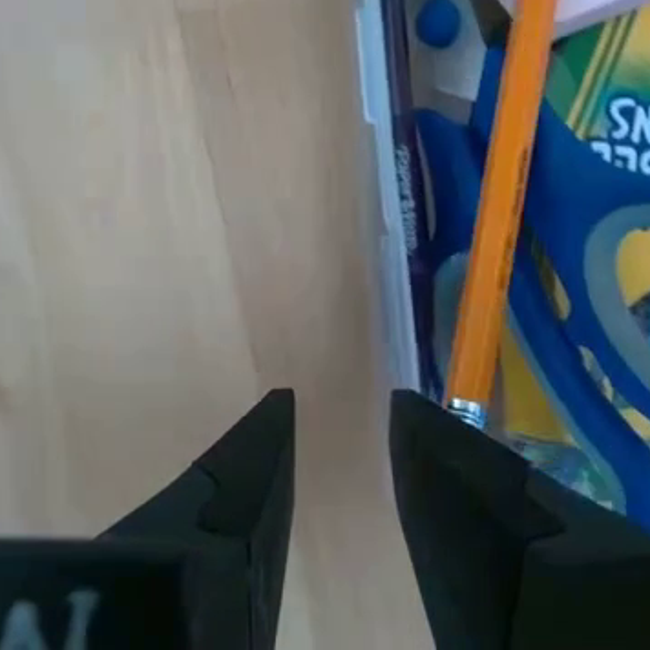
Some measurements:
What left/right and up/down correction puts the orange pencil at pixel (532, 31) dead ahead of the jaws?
Right by 3.9 cm; up by 6.9 cm.
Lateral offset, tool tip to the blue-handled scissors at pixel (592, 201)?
Right by 5.2 cm.
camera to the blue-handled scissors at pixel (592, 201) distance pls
12.0 cm.
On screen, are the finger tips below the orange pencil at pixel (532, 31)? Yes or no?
Yes.
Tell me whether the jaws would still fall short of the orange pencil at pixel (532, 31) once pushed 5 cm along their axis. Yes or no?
No.
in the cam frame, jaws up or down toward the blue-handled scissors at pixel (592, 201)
Up.
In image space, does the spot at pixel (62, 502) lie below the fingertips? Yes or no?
Yes.
